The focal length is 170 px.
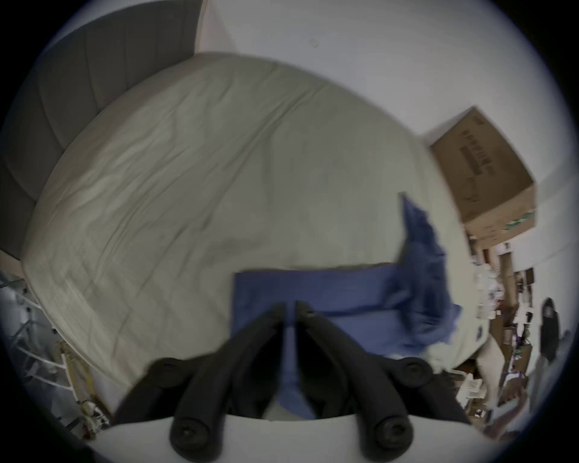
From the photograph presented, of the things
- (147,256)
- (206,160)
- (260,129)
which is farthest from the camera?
(260,129)

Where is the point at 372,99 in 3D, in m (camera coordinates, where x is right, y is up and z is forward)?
(0.389, 0.622, 0.583)

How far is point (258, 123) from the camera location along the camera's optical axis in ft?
0.927

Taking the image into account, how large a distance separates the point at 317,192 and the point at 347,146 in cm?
17.4

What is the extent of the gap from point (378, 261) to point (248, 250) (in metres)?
0.209

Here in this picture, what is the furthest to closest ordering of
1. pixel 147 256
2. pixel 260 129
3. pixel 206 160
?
pixel 260 129
pixel 206 160
pixel 147 256

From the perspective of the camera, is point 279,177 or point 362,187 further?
point 362,187

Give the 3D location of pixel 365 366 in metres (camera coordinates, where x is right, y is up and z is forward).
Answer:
(0.028, -0.050, 0.047)

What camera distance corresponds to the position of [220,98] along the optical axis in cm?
28.0

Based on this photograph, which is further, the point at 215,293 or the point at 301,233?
the point at 301,233

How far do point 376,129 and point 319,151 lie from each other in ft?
1.033

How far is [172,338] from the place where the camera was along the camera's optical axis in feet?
0.469

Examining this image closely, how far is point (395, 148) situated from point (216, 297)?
614 mm

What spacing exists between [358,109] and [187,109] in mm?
516

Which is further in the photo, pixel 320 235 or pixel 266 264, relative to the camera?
pixel 320 235

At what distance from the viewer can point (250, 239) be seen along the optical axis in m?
0.211

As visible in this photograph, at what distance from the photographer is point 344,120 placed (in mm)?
388

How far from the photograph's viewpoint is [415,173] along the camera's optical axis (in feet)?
1.428

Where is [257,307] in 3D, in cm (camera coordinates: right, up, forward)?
(-3.7, -8.6, 18.2)

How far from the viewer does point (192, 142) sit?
0.747ft

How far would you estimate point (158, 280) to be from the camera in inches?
6.28

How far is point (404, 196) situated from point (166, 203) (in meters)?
0.480

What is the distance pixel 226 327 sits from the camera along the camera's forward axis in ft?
0.552
